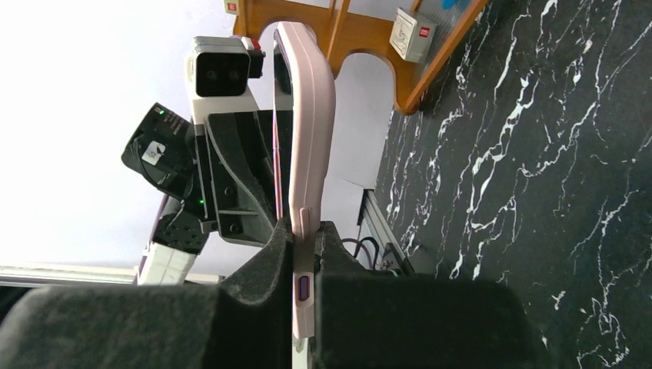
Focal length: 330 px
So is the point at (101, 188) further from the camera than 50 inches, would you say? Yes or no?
No.
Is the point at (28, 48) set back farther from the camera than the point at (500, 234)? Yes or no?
Yes.
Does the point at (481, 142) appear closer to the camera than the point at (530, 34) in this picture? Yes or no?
No.
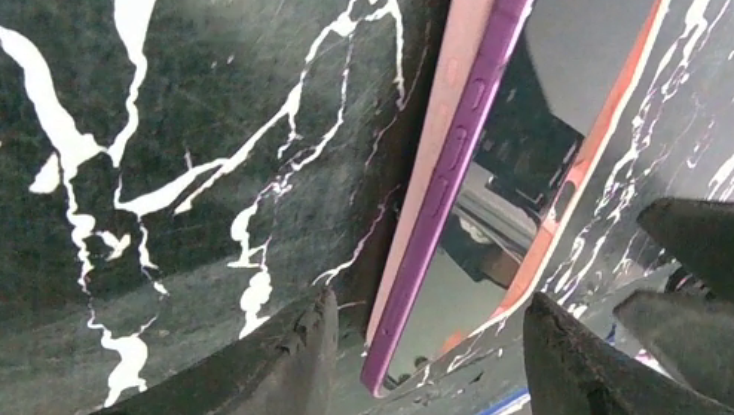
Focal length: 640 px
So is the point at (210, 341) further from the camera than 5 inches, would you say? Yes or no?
Yes.
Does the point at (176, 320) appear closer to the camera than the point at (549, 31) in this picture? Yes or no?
No.
